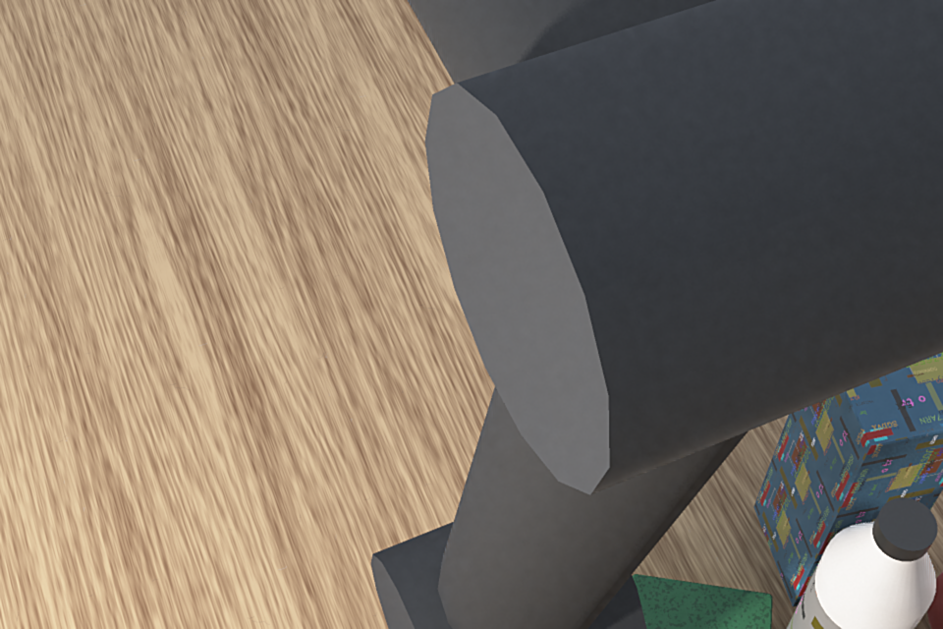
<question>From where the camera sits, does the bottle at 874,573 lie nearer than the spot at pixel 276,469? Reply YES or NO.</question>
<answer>YES</answer>
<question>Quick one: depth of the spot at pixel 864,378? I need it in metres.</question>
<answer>Around 0.326 meters</answer>
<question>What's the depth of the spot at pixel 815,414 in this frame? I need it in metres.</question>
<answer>Around 0.812 meters</answer>
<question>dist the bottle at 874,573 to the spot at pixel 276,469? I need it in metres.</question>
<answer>Around 0.408 meters</answer>
